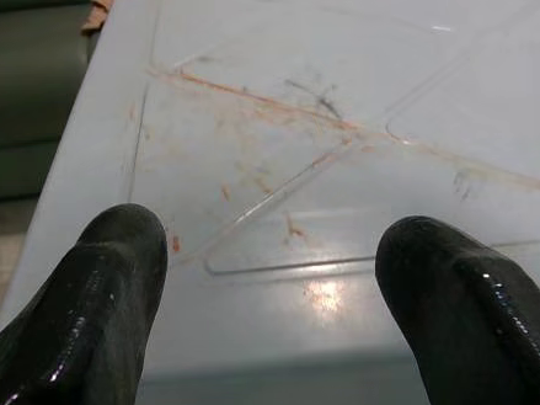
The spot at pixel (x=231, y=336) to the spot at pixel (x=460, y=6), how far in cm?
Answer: About 26.8 cm
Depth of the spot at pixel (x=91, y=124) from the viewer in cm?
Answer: About 22.5 cm
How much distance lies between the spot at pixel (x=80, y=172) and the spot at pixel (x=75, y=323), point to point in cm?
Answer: About 15.0 cm
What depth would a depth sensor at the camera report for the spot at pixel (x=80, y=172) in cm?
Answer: About 19.9 cm
